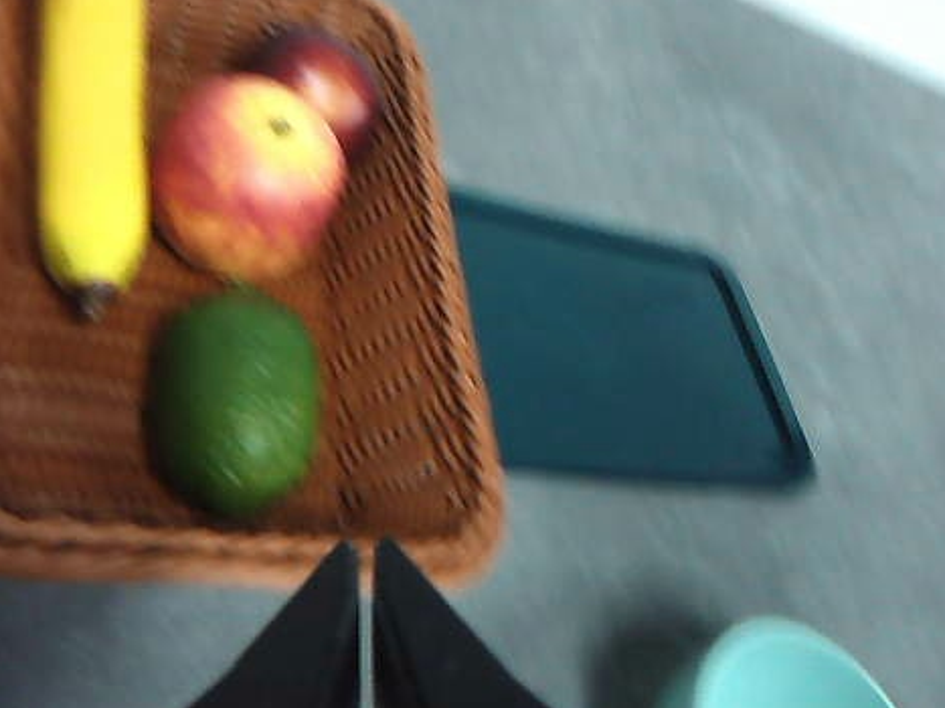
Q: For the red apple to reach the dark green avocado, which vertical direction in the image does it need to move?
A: Down
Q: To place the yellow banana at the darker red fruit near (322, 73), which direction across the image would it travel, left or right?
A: Right
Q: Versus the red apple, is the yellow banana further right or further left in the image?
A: Left
